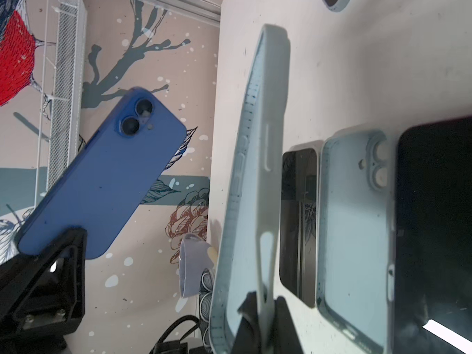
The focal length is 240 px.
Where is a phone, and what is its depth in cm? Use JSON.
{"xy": [94, 198], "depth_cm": 19.5}
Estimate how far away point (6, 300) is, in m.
0.164
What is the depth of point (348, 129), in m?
0.203
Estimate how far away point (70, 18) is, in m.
0.528
